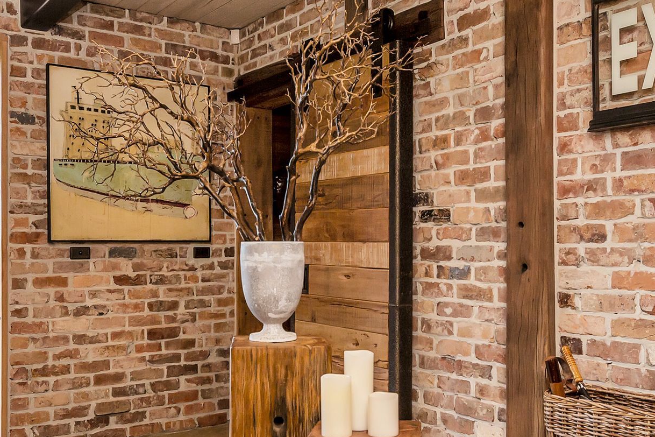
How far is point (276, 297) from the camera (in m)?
1.770
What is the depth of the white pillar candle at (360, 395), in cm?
167.1
